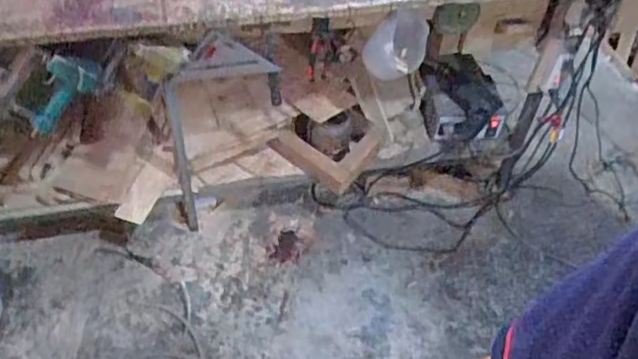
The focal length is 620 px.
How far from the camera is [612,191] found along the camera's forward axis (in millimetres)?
1736

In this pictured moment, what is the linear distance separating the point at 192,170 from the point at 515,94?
1.05m

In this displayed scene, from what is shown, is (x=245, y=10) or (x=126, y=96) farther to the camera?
(x=126, y=96)

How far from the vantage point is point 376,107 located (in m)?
1.63

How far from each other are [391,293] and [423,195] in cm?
31.4

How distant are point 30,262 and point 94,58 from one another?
0.74m

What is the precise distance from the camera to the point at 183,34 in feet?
3.87

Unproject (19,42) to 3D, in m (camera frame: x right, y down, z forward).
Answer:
(-0.552, -0.252, 1.112)

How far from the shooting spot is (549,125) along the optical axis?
60.57 inches

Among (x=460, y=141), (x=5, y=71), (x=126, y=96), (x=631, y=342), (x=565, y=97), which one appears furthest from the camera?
(x=460, y=141)

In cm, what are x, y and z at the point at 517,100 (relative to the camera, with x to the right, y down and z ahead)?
(63.0, -25.3, 197.8)

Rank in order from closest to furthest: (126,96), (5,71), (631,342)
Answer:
(631,342) < (5,71) < (126,96)

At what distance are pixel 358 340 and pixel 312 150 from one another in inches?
18.80

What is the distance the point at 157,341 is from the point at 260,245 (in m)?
0.37

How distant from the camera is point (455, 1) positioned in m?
1.18

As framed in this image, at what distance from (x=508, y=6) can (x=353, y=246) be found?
29.39 inches

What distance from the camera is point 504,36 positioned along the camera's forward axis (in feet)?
4.58

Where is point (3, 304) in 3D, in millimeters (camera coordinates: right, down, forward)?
(-771, 305, 1506)

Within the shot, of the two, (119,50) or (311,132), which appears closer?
(119,50)

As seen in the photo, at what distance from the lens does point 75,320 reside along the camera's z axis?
1.53 m

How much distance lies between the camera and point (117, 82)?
1.28m

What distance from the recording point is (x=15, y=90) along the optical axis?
122.3 centimetres

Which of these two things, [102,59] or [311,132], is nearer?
[102,59]
